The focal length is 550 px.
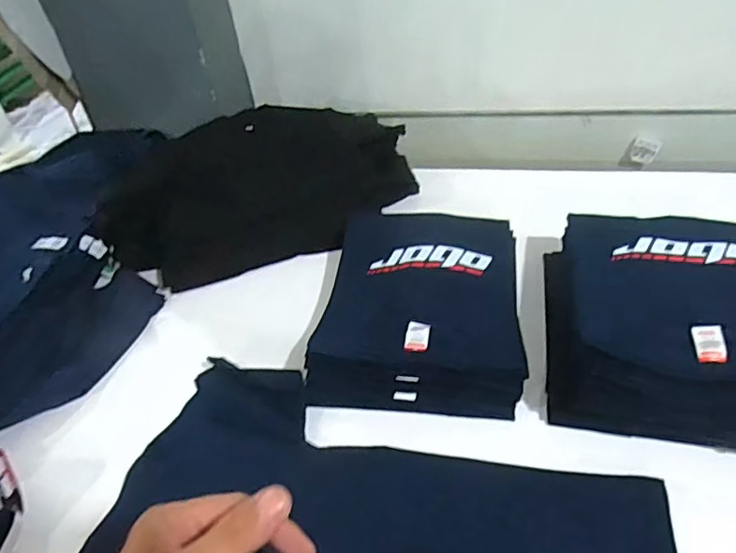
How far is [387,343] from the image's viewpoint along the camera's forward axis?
2.582 feet

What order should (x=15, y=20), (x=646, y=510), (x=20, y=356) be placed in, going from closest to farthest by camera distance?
(x=646, y=510) → (x=20, y=356) → (x=15, y=20)

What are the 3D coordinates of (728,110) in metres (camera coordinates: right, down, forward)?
(0.823, -0.380, 1.256)

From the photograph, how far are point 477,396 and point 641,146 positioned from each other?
0.840 meters

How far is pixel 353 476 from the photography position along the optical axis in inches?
27.77

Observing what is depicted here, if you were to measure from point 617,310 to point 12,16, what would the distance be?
116.0 centimetres

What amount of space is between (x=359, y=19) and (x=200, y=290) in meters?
0.691

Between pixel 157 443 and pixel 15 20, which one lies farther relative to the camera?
pixel 15 20

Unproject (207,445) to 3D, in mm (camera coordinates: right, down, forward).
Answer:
(-217, 228, 741)

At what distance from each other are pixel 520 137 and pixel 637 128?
270 millimetres

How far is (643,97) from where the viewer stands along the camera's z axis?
50.88 inches

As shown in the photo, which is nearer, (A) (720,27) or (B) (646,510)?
(B) (646,510)

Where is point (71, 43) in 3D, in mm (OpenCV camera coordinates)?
(-619, -486, 1147)

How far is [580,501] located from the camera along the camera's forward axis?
0.643 m

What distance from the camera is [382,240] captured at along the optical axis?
3.070 ft

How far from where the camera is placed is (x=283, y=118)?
43.49 inches

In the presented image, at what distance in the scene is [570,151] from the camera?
53.28 inches

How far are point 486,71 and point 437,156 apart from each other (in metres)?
0.222

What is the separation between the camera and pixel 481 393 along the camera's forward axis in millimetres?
760

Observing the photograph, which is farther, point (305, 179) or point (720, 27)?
point (720, 27)

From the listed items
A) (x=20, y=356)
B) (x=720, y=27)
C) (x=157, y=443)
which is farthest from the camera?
(x=720, y=27)

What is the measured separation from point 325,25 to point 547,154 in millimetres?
612

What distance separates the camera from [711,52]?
123.6cm
